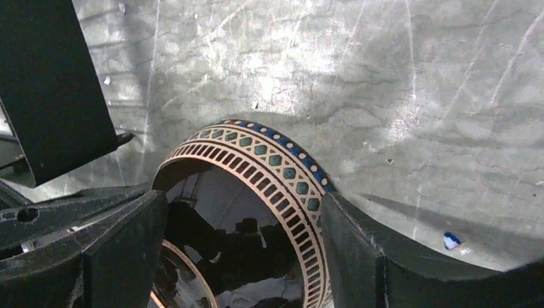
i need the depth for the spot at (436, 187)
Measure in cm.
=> Approx. 13.7 centimetres
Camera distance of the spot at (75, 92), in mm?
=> Approx. 191 millimetres
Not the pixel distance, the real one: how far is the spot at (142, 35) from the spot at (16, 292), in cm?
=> Approx. 16.8 centimetres
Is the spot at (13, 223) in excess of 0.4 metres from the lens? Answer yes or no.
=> No
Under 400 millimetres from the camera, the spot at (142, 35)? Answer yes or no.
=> Yes
